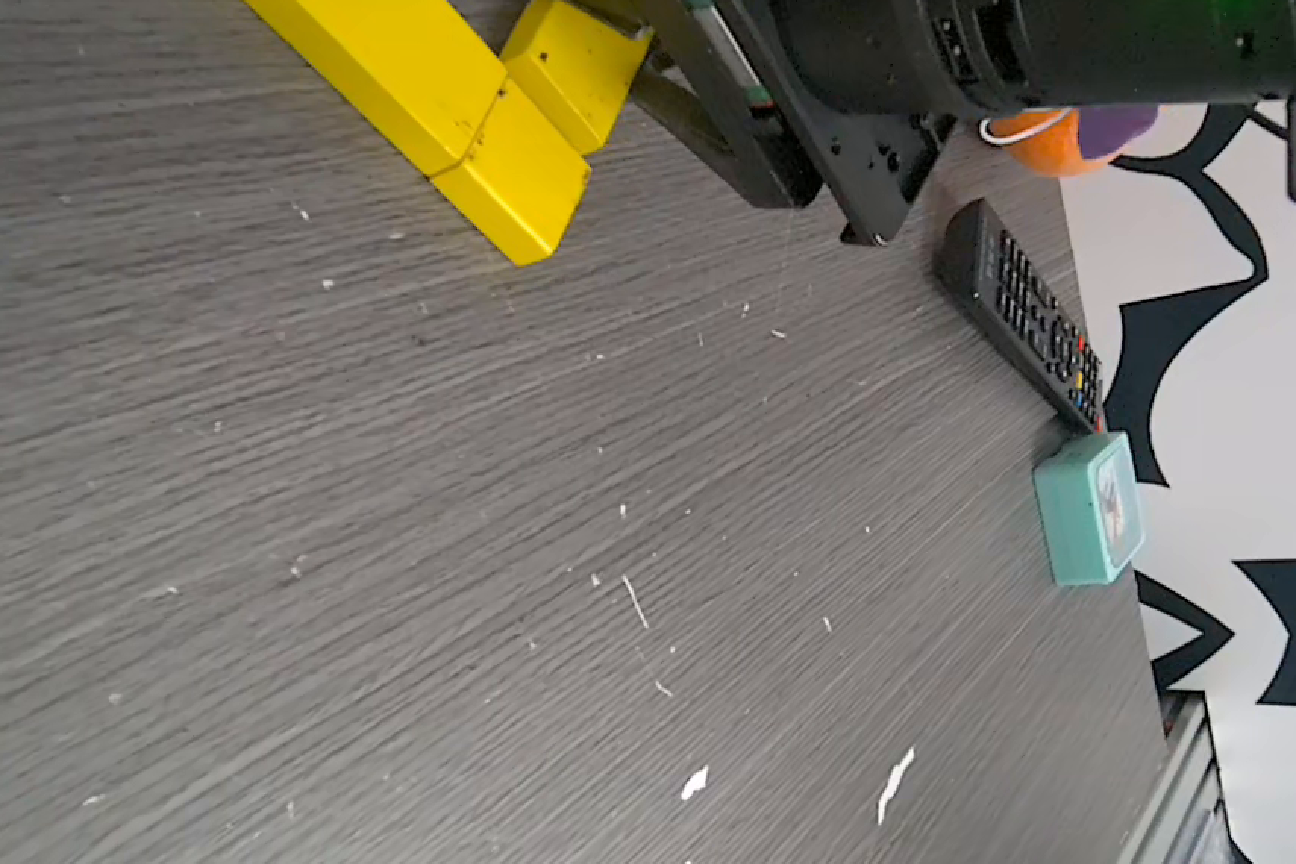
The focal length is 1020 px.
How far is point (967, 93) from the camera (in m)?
0.187
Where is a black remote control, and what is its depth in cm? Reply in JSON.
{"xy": [984, 269], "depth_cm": 44.4}
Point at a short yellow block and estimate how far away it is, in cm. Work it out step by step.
Pixel: (570, 59)
Edge pixels: (505, 46), (625, 100)
Size in the image = √((625 − 505)² + (100 − 46)²) = 132 px
Real size ≈ 3.3 cm
Distance from the camera = focal length × real size / size in the image = 1020 × 3.3 / 132 = 25.5 cm
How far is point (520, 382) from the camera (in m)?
0.269
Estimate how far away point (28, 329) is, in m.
0.182
